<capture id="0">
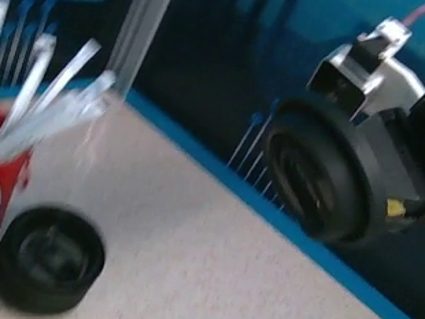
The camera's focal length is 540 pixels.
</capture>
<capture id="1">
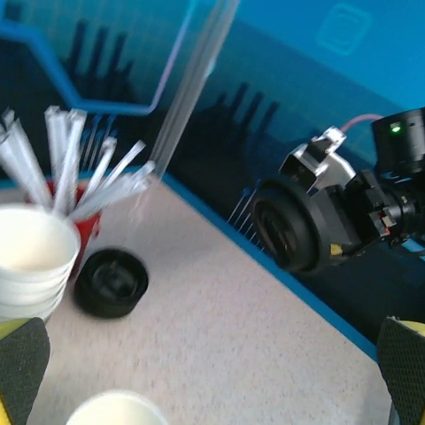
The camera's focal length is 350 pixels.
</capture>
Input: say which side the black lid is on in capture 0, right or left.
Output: left
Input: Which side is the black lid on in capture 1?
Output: left
